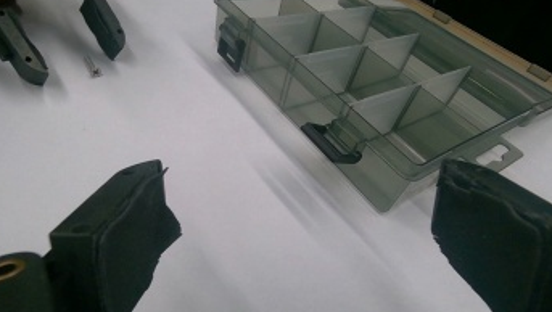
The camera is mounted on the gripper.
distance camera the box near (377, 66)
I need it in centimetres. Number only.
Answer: 23.9
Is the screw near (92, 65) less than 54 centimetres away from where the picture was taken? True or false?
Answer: true
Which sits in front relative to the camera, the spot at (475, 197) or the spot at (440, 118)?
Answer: spot at (475, 197)
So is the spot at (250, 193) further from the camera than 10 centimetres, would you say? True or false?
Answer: true
